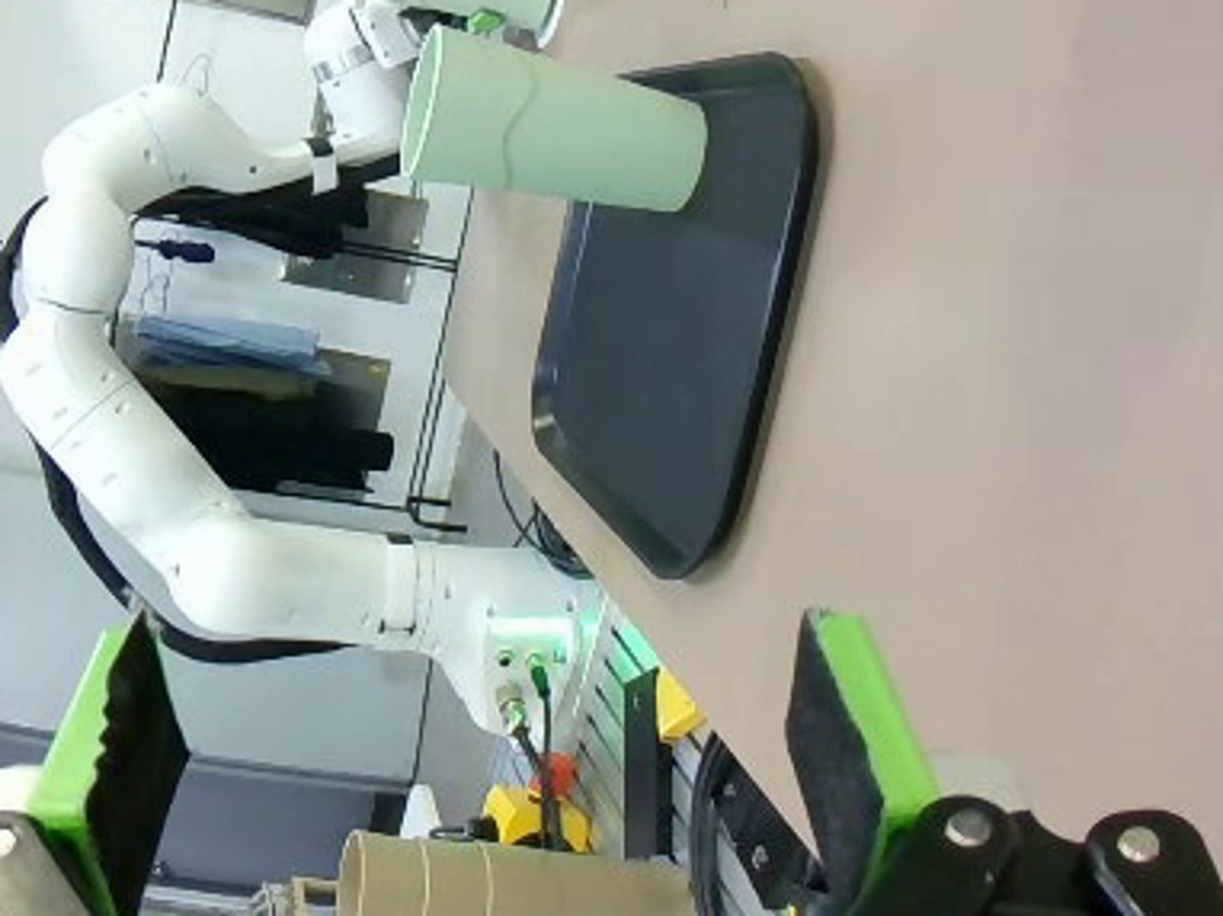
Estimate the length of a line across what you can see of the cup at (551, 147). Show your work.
Real size ≈ 7.1 cm
Opposite edges: (543, 193), (568, 64)
Size in pixels = √((568 - 543)² + (193 - 64)²) = 131 px
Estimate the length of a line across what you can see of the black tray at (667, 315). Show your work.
Real size ≈ 26.5 cm
Opposite edges: (617, 533), (727, 59)
Size in pixels = √((727 - 617)² + (533 - 59)²) = 487 px
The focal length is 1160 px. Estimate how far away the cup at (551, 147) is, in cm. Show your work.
Distance = focal length × real size / size in pixels = 1160 × 7.1 / 131 = 62.9 cm
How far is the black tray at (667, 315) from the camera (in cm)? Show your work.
Distance = focal length × real size / size in pixels = 1160 × 26.5 / 487 = 63.1 cm
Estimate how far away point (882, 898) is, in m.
0.081
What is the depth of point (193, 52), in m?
4.231
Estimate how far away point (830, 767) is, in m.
0.112
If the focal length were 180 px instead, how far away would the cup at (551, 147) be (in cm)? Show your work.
Distance = focal length × real size / size in pixels = 180 × 7.1 / 131 = 9.8 cm
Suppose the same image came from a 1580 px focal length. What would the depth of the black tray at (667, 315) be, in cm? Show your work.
Distance = focal length × real size / size in pixels = 1580 × 26.5 / 487 = 86.0 cm
